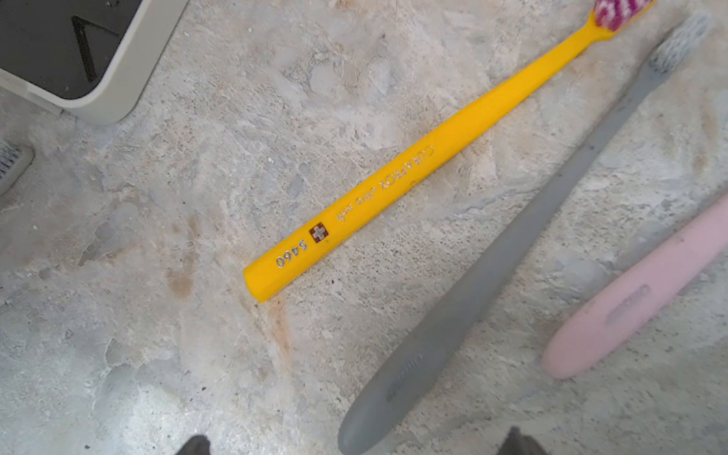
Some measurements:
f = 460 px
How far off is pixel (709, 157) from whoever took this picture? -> approximately 16.3 centimeters
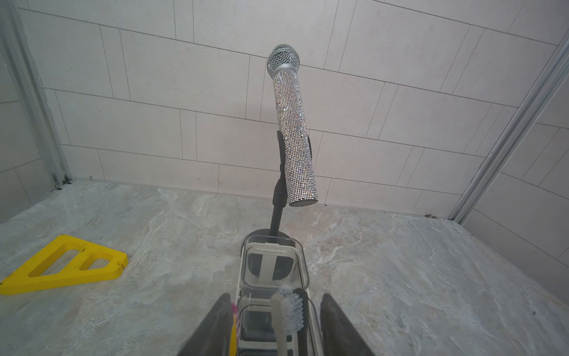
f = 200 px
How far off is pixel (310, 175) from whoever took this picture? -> approximately 25.2 centimeters
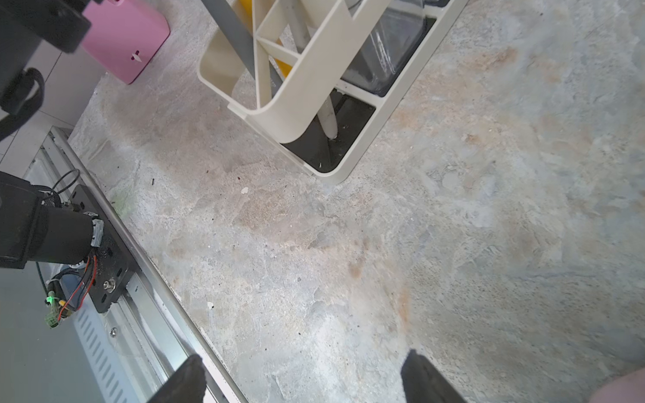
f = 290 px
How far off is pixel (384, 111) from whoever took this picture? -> approximately 24.2 centimeters
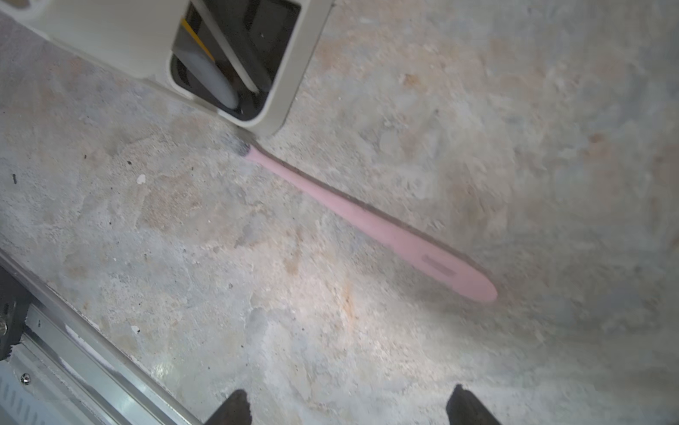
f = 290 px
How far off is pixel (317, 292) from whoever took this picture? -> approximately 18.4 centimeters
